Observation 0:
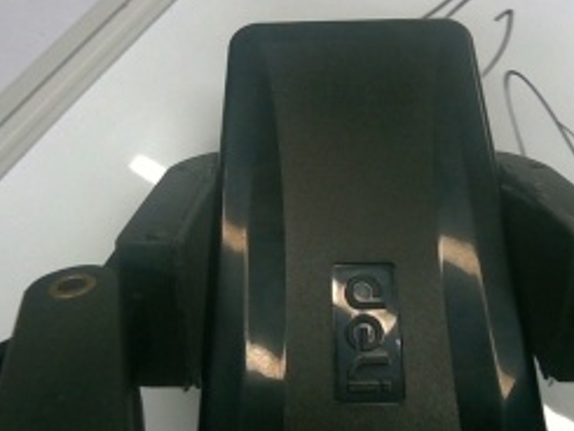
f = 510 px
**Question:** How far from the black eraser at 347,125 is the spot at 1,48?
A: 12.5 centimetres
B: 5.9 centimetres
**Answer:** A

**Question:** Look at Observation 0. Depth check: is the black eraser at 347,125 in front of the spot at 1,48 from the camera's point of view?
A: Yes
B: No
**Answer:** A

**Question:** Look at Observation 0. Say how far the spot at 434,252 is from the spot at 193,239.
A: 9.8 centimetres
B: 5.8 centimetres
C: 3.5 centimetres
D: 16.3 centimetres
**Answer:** C

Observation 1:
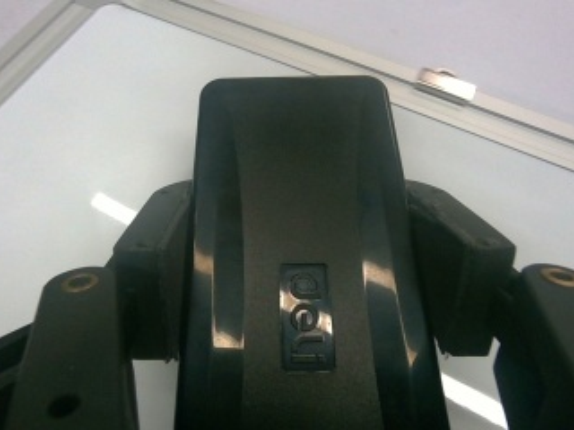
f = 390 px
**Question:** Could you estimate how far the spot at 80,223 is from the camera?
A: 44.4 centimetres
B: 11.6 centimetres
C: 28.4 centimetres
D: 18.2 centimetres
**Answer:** B

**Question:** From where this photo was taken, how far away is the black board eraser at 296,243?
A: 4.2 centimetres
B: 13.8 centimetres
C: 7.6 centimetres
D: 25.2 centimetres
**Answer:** C

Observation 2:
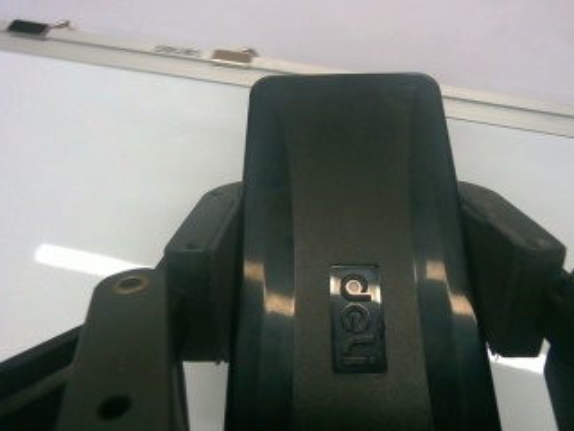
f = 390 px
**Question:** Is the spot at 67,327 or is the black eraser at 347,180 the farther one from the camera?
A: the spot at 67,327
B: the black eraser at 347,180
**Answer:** A

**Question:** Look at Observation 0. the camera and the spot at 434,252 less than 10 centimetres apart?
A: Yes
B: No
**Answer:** A

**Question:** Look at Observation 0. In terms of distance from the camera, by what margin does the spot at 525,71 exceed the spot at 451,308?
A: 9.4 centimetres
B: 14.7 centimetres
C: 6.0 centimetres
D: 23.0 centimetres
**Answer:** C

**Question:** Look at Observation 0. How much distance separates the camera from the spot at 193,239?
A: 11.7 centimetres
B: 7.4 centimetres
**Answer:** B

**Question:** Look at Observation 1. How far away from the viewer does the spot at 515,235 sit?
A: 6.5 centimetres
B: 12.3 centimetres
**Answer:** B

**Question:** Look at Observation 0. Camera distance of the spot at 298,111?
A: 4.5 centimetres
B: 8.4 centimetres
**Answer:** B

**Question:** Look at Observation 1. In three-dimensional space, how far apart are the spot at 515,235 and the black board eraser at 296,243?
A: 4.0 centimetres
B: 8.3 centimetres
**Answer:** B

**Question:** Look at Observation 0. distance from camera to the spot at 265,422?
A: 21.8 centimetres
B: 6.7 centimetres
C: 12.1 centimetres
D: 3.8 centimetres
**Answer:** B

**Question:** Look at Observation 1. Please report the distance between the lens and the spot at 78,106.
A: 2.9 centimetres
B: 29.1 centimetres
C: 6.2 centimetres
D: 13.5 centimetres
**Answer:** D

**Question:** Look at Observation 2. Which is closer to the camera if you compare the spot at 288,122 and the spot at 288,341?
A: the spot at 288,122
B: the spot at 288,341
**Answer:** B

